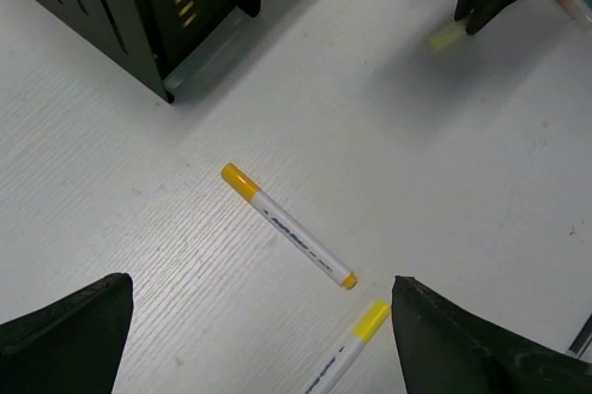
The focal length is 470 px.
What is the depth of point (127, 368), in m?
0.309
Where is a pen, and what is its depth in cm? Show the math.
Location: (304, 241)
Edge pixels: (223, 167), (353, 285)
Span in pixels = √((353 - 223)² + (285 - 167)²) = 176 px
Real span ≈ 12.4 cm
Depth = focal length · real span / span in pixels = 470 · 12.4 / 176 = 33.1 cm
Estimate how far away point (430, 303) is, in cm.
11.5
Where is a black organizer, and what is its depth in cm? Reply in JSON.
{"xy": [145, 0], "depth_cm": 26.2}
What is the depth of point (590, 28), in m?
0.390
